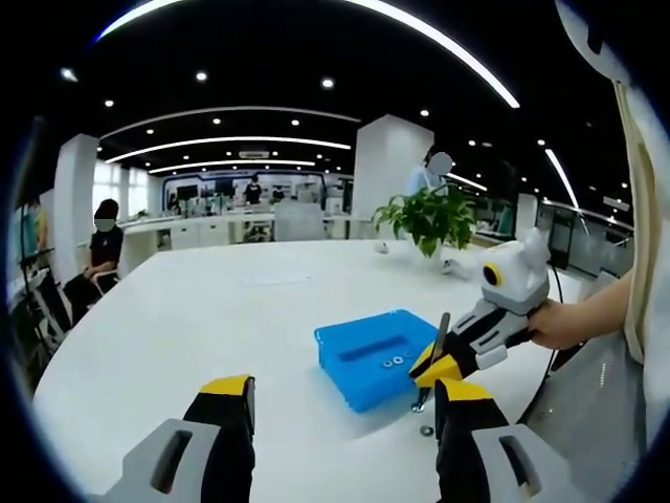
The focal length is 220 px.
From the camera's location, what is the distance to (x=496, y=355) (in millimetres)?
166

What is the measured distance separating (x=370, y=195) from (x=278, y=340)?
336.0 centimetres

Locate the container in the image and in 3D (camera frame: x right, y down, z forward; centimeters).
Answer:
[361,351], at (2.1, 12.0, 32.5)

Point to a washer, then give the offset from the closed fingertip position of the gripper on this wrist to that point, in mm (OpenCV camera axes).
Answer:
(426, 430), offset (85, 117, 75)

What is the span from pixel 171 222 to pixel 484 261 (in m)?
3.16

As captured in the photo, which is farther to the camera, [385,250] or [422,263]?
[385,250]

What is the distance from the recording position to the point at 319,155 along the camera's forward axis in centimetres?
478.4

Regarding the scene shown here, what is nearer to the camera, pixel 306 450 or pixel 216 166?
pixel 306 450

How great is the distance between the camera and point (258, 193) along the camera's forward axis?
4755 mm

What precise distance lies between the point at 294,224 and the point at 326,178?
12.281ft

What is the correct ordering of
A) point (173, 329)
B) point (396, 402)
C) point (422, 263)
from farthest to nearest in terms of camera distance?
point (422, 263)
point (173, 329)
point (396, 402)

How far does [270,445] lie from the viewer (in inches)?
6.41

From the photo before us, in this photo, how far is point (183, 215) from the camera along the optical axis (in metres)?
4.28

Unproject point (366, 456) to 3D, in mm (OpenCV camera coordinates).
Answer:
(19, 181, 163)

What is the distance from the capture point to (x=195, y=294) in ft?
1.50

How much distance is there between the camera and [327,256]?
0.89m

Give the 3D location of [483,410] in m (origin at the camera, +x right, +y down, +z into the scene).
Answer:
(0.058, 0.059, 0.069)

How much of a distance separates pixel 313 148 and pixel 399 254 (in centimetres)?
478.9

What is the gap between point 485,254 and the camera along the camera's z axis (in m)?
0.20
